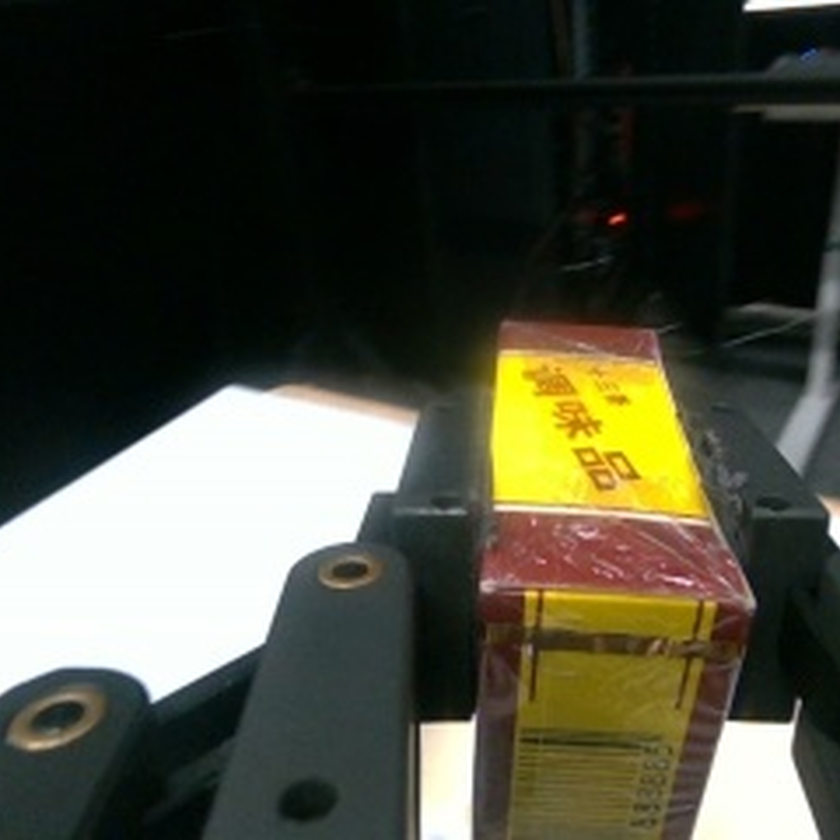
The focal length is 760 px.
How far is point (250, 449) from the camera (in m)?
0.609
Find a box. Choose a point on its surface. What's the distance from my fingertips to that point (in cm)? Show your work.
Where the fingertips would meet: at (559, 463), depth ~ 11.2 cm
Box: at (617, 600), depth ~ 7.1 cm
Forward = object depth - fingertip depth = 7.1 - 11.2 = -4.1 cm
Right of the fingertips ~ 0.2 cm
Down from the fingertips ~ 1.0 cm
Total distance = sqrt(forward**2 + right**2 + down**2) = sqrt((-4.1)**2 + 0.2**2 + 1.0**2) = 4.2 cm
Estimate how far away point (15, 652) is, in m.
0.434
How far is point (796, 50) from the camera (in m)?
1.467
